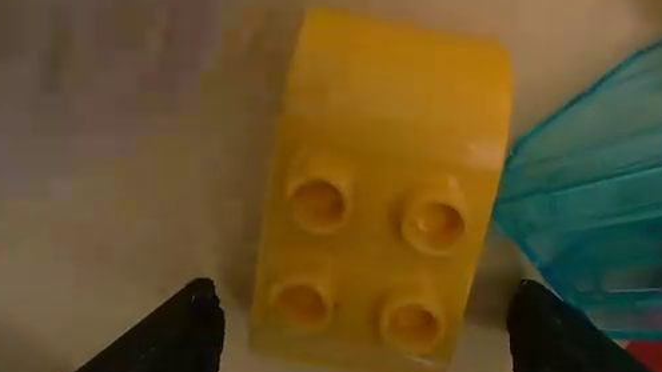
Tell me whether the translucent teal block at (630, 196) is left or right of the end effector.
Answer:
right
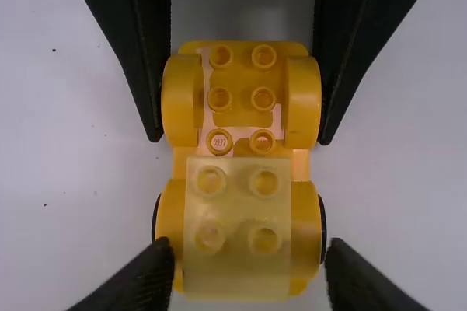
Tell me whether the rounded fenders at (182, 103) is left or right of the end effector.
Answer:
left
